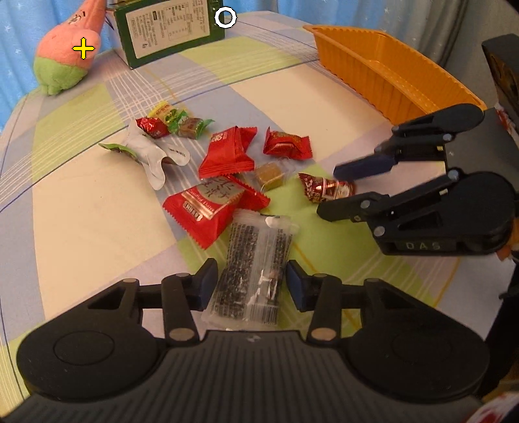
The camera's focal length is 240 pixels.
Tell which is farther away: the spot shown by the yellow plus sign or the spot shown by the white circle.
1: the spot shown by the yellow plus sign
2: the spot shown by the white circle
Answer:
2: the spot shown by the white circle
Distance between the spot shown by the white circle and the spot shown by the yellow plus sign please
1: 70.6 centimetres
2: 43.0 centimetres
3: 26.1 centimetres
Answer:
2: 43.0 centimetres
